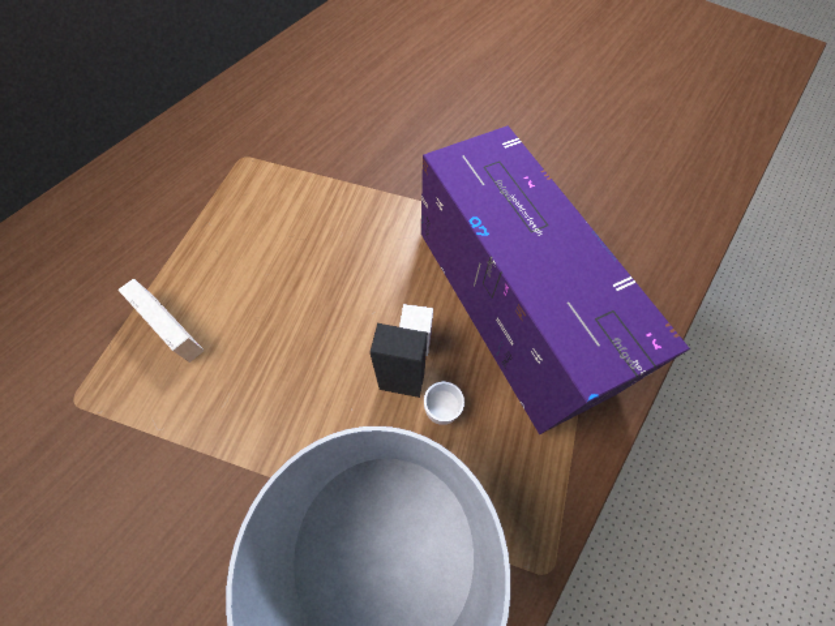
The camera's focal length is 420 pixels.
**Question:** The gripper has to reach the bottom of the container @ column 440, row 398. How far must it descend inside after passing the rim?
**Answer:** 1.7 centimeters.

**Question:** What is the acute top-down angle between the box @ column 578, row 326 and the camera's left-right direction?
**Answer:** 64°.

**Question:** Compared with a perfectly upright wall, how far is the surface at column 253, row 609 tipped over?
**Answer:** 0°.

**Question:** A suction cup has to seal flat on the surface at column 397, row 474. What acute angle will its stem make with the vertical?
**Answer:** 0°.

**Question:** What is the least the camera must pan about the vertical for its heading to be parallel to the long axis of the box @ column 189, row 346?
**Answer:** 49°.

